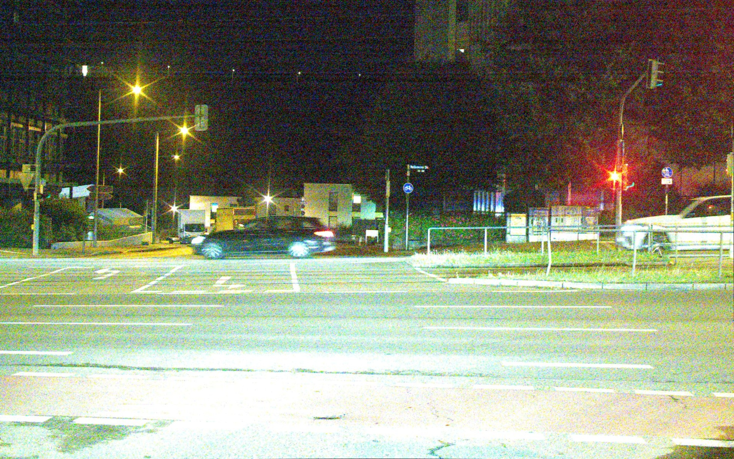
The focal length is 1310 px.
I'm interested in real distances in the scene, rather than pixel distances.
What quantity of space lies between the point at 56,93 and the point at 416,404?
66.3 meters

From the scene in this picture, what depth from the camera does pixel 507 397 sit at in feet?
37.0

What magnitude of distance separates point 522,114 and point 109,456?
44635 mm

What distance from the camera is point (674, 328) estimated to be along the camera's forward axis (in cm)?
1737

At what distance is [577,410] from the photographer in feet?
34.4

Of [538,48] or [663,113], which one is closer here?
[663,113]

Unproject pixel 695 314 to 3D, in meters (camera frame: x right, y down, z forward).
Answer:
(4.83, 1.31, 19.12)

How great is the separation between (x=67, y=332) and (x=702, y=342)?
7742 millimetres

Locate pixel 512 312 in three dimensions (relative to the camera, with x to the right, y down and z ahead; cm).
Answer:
(220, 129, 1946)

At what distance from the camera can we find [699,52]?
176ft

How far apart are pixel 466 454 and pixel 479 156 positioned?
1947 inches

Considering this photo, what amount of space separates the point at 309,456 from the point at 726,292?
15945 millimetres

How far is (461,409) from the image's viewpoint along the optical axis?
34.2 feet

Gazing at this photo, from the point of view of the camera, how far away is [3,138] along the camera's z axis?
63.9 metres

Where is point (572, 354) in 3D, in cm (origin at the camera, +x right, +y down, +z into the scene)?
(230, 142, 1445)

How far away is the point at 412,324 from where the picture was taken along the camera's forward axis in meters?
17.6

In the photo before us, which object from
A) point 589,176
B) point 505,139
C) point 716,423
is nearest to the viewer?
point 716,423

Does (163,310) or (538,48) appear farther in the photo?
(538,48)

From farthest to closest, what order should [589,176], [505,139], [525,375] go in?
1. [505,139]
2. [589,176]
3. [525,375]

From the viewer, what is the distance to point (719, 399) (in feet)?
37.6

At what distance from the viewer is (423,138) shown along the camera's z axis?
5812cm

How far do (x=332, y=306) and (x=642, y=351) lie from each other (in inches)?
268

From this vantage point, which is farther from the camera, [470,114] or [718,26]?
[470,114]
